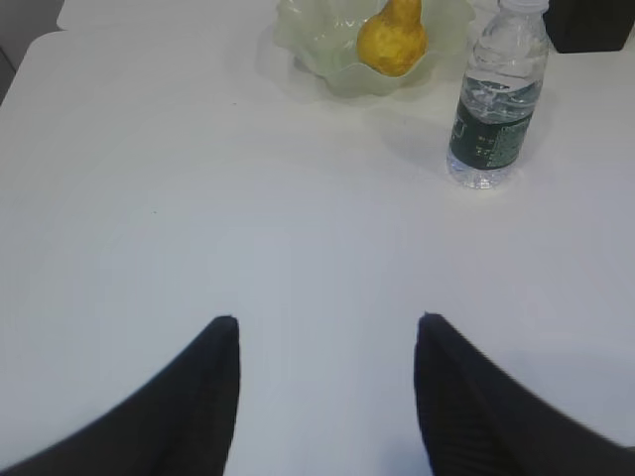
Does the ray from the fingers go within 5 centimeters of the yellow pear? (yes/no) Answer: no
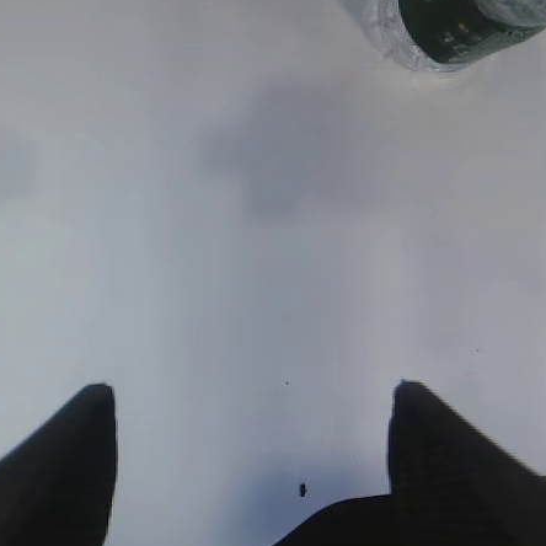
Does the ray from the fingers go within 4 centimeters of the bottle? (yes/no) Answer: no
